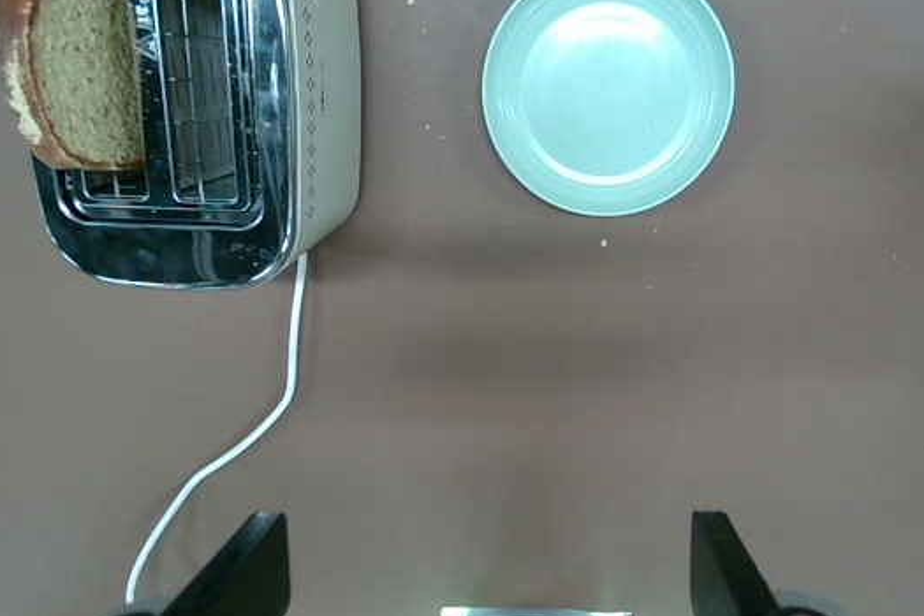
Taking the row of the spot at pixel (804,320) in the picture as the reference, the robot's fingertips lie below it.
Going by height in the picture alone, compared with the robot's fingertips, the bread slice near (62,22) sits higher.
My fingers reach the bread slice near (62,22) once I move 23 cm to the left, 17 cm up and 20 cm forward.
